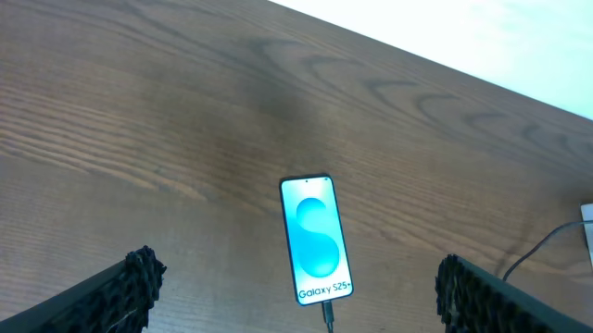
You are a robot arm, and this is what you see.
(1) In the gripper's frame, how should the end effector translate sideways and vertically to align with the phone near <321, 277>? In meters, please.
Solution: right by 0.029 meters / down by 0.217 meters
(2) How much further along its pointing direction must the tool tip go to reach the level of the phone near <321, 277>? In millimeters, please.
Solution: approx. 206 millimeters
